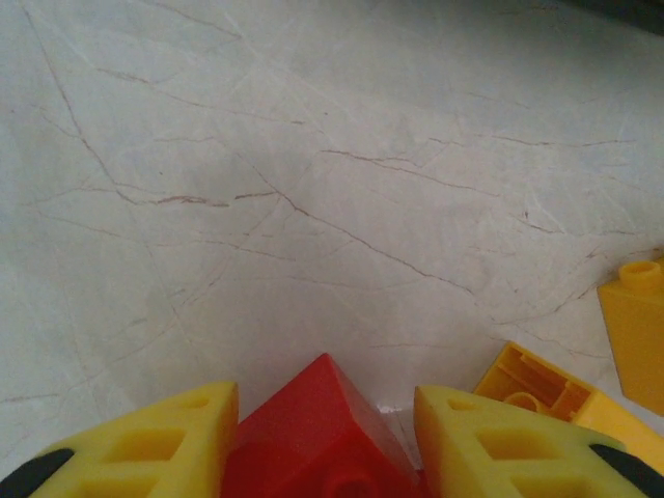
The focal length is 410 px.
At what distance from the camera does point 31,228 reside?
3.55 inches

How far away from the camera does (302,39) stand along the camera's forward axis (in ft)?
0.314

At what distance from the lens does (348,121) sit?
0.100 meters

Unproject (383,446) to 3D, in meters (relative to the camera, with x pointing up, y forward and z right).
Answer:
(-0.037, 0.077, 0.011)

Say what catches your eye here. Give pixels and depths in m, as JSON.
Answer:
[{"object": "table", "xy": [312, 187], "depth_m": 0.100}, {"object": "red lego", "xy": [306, 449], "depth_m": 0.072}]

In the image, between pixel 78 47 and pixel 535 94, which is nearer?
pixel 78 47

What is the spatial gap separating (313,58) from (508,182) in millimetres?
60

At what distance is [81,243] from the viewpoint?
0.092 metres

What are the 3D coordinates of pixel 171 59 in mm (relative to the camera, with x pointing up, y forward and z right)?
(43, 91, -35)

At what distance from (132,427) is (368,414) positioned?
4.9 cm

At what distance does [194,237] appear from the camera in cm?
9.7

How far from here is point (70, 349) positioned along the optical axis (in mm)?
95

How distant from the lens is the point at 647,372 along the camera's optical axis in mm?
113

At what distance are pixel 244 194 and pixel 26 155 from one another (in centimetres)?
4.8

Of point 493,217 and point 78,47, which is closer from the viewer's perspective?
point 78,47

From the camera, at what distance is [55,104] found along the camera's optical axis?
3.46 inches

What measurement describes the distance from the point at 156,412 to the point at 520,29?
4.86 inches
